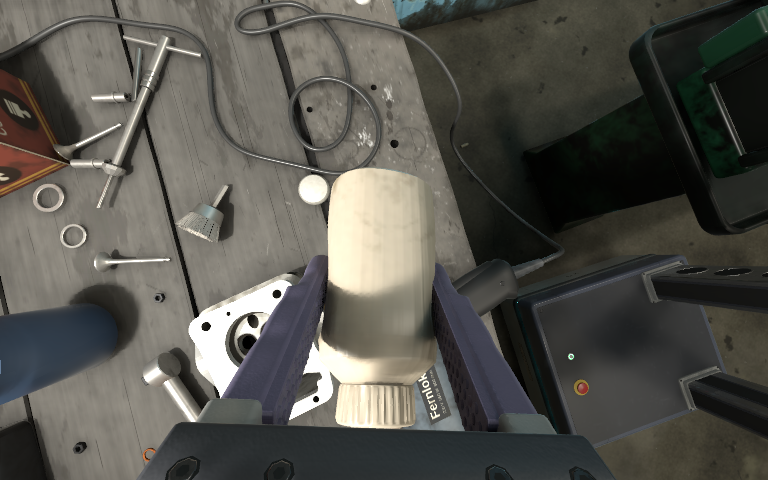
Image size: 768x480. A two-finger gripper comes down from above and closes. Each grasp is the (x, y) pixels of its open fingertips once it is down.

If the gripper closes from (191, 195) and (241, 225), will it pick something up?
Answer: Yes

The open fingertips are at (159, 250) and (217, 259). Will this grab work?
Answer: No

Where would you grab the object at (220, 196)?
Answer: [[196, 200], [235, 219]]

